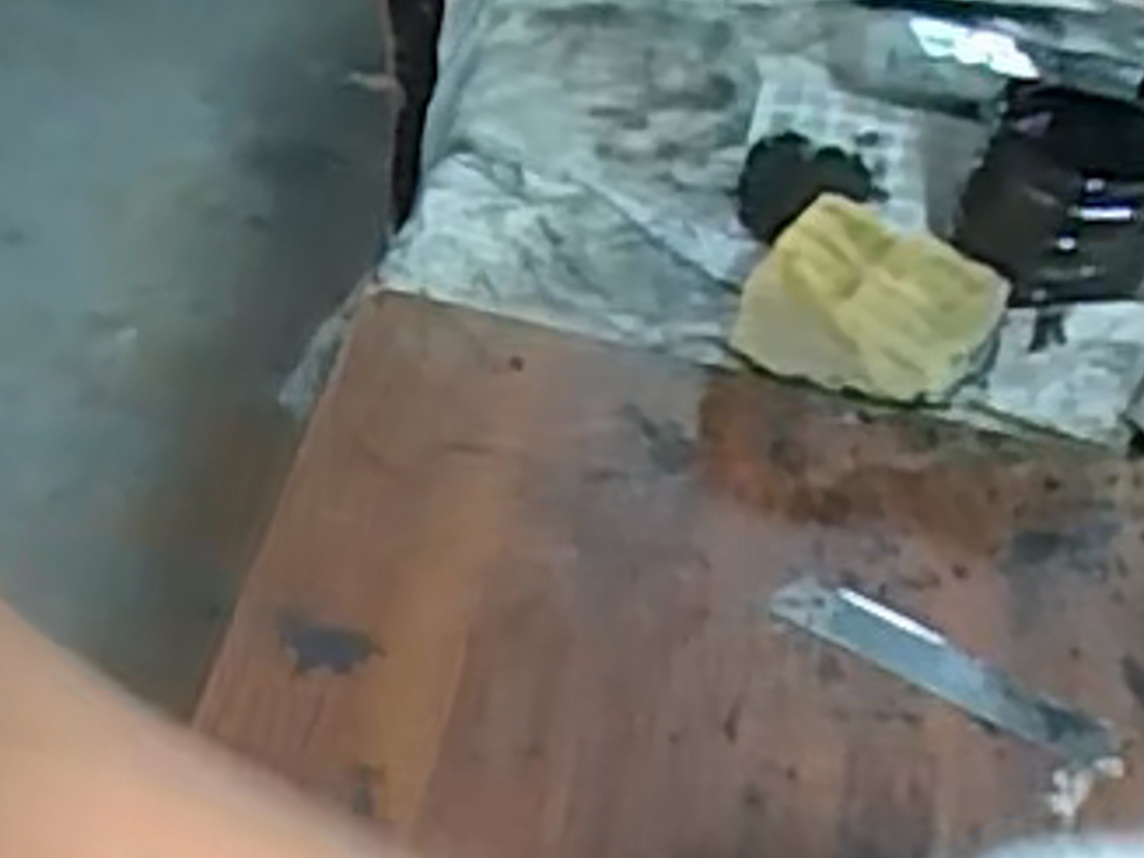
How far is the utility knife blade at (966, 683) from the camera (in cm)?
55.5
